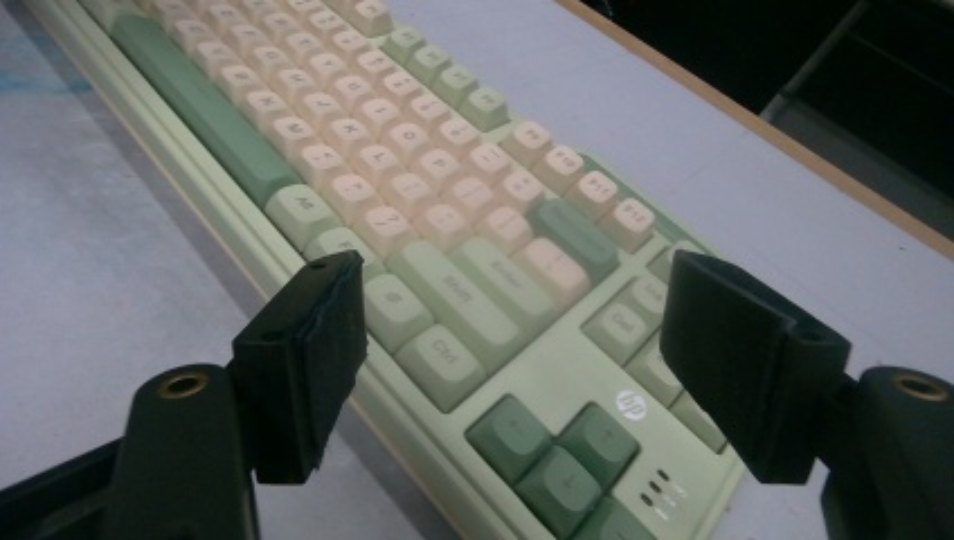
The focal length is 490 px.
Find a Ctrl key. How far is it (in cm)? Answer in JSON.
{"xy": [435, 358], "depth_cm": 14.1}
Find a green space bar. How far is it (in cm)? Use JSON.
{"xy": [250, 158], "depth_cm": 17.1}
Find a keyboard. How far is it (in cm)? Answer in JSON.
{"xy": [336, 142], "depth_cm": 19.1}
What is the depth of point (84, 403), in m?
0.133
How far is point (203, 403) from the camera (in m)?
0.063
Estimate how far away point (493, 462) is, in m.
0.131
